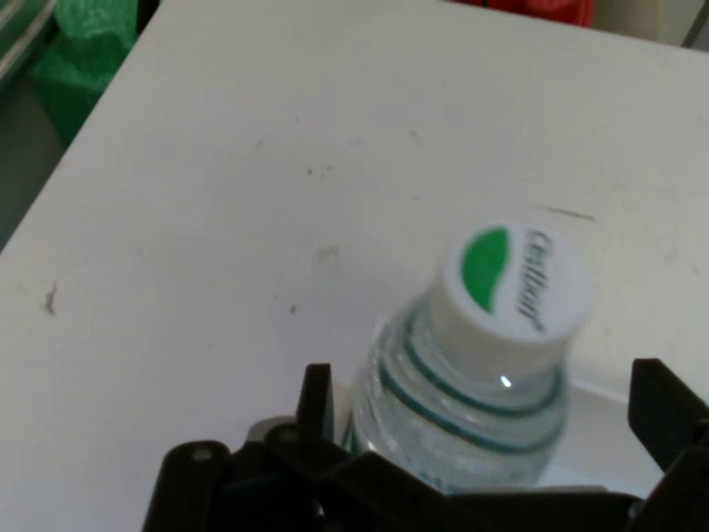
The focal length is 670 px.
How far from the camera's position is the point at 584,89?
0.46 meters

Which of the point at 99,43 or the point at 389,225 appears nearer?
the point at 389,225

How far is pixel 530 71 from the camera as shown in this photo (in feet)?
1.53

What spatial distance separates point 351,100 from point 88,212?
0.590ft

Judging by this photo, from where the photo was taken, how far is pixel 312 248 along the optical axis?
373 millimetres

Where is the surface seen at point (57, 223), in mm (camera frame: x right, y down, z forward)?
(-167, -23, 378)

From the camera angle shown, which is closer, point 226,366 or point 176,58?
point 226,366

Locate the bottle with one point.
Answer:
(489, 354)

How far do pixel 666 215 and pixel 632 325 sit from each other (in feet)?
0.27

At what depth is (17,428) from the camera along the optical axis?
30.9 centimetres

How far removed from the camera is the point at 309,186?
0.40 meters

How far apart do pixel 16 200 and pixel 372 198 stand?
0.38 meters

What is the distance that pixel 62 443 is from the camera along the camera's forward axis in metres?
0.30

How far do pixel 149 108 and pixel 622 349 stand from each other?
317mm

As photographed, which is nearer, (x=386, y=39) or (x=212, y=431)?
(x=212, y=431)

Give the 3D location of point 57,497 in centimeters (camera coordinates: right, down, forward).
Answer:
(-12.9, 10.0, 29.2)

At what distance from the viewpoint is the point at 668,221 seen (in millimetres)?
389

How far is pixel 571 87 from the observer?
1.498ft
